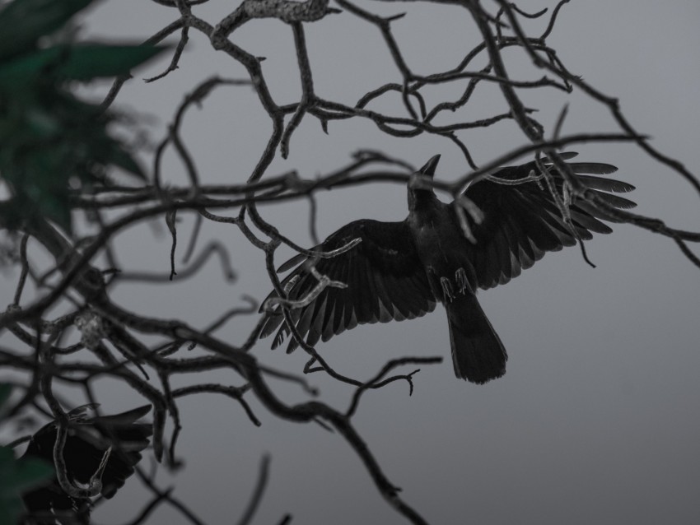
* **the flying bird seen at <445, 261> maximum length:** 0.8 m.
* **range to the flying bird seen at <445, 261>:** 2.1 m.
